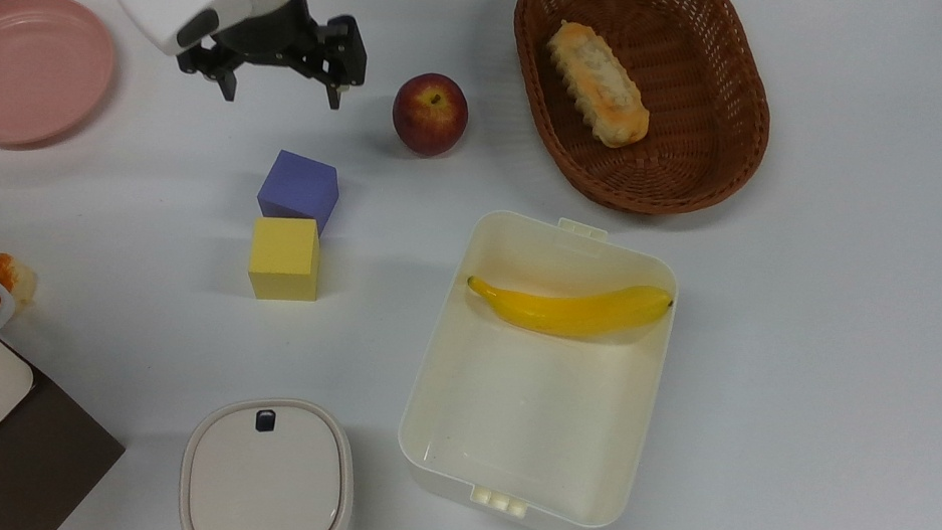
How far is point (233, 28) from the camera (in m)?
0.636
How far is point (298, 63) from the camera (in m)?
0.706
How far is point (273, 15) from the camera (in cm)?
62.8
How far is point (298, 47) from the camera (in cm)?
69.5
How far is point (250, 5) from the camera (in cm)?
60.0
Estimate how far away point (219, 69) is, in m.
0.734
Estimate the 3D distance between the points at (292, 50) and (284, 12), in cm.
6.7
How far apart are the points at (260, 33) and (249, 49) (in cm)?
2.1
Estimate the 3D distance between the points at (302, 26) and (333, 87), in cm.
9.1
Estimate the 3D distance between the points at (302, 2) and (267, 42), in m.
0.039
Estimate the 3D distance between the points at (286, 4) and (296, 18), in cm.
2.6
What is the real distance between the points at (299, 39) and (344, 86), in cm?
8.6
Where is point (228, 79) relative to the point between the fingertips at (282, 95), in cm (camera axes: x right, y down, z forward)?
-4.4, -0.9, -1.8
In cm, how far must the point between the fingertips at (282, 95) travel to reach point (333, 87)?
5.8
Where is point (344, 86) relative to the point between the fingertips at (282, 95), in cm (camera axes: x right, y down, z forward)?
5.6, -0.3, -2.0
